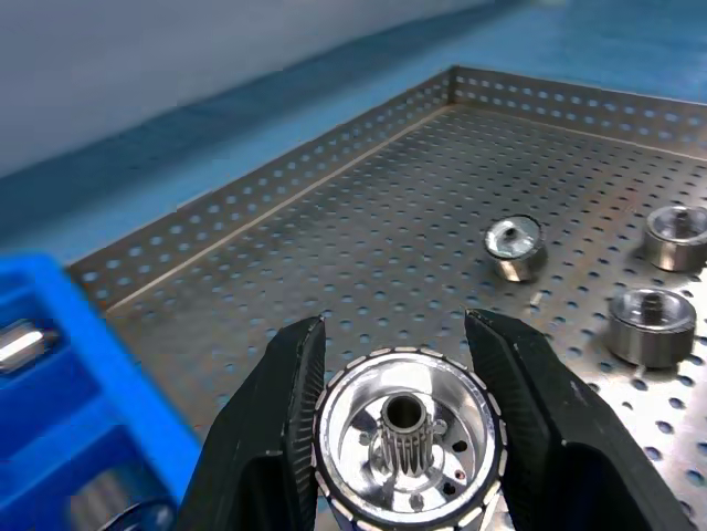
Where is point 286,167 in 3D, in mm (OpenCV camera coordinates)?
(-64, -96, 418)

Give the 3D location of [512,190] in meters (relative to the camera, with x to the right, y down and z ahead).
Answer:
(0.150, -0.073, 0.410)

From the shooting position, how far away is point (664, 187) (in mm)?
382

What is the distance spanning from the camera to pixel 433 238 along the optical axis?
365 mm

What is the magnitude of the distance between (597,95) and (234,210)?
0.380 m

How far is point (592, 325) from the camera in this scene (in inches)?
10.90

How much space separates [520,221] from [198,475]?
0.980ft

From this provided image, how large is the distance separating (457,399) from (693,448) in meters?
0.209

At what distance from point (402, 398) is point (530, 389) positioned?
0.076 ft

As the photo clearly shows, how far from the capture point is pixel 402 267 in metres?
0.343

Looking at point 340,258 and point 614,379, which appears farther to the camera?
point 340,258

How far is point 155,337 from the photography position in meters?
0.311

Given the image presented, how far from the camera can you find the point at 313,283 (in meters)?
0.339

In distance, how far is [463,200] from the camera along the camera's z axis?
400mm

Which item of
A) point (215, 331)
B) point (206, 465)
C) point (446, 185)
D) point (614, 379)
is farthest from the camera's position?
point (446, 185)

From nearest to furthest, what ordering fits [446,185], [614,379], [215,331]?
[614,379] < [215,331] < [446,185]

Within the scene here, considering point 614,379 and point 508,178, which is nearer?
point 614,379

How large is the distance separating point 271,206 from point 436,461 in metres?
0.361

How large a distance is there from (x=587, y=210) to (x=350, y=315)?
23.0 centimetres

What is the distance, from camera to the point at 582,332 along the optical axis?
0.903 feet

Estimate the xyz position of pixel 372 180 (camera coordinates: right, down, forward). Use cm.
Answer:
(1.9, -8.7, 43.6)

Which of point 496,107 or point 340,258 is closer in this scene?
point 340,258

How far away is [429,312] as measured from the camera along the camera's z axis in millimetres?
308
